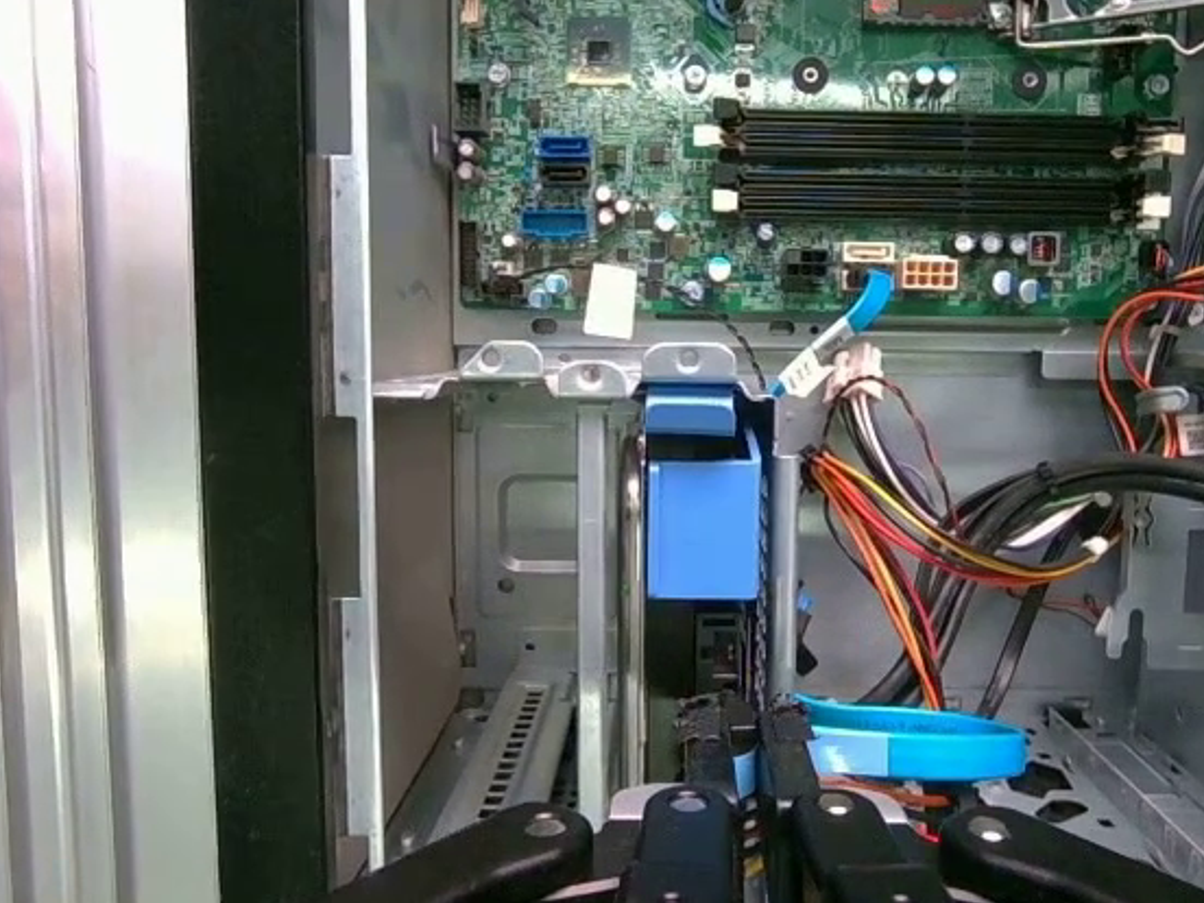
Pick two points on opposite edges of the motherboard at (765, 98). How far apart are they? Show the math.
True span ≈ 24.6 cm
Endpoints: (455, 96), (1172, 102)
Span in the image = √((1172 − 455)² + (102 − 96)²) = 717 px
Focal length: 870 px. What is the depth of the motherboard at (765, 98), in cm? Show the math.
Distance from the camera = focal length × true span / span in the image = 870 × 24.6 / 717 = 29.8 cm
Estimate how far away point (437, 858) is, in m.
0.101
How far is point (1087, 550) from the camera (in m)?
0.263
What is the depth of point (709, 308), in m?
0.301
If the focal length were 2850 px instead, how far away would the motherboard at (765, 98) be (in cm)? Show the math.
Distance from the camera = focal length × true span / span in the image = 2850 × 24.6 / 717 = 97.8 cm
